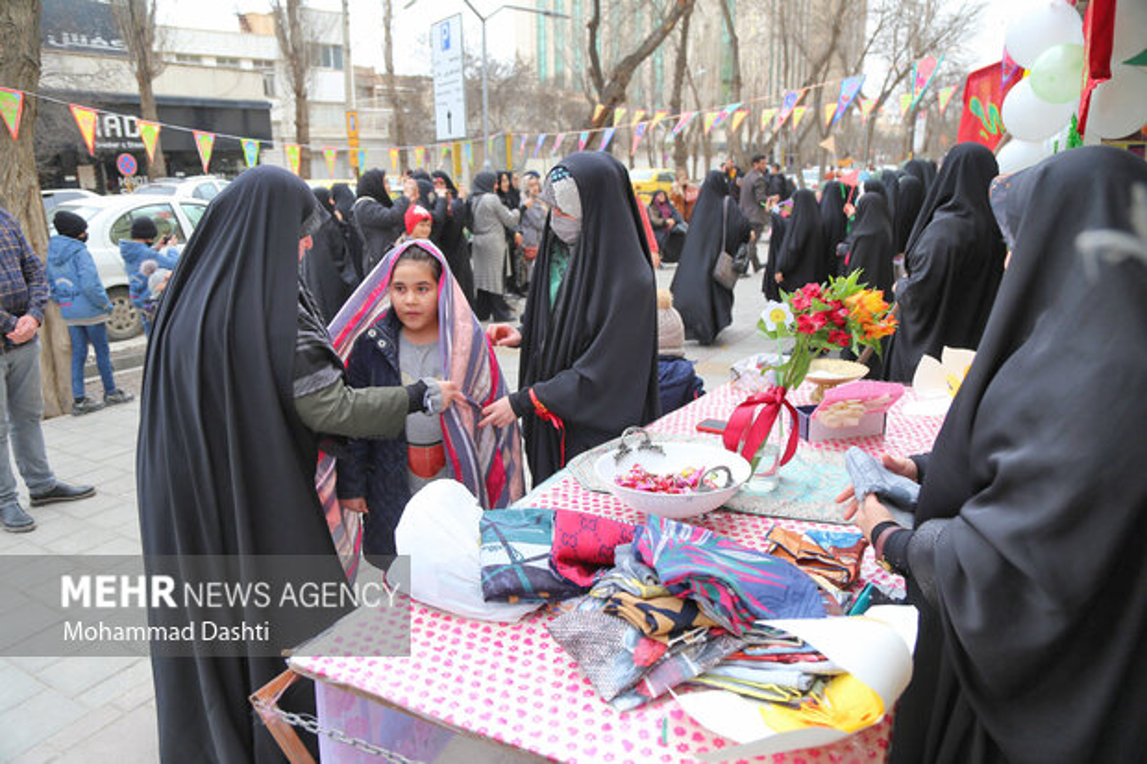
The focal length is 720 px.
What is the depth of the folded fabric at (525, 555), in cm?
164.6
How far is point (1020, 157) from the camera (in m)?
4.40
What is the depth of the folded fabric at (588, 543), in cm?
168.3
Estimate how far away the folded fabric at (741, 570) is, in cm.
147.2
